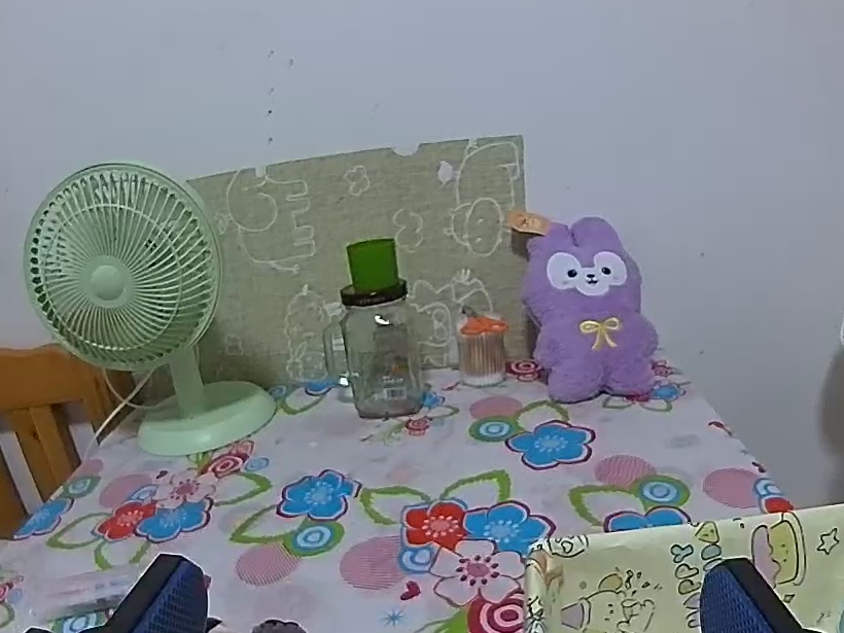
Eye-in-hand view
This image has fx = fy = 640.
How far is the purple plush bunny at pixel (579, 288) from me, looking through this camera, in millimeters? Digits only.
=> 678
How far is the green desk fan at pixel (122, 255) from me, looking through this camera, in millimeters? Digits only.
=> 531
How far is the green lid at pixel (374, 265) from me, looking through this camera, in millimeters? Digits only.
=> 644
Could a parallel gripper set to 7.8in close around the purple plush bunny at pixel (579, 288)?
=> Yes
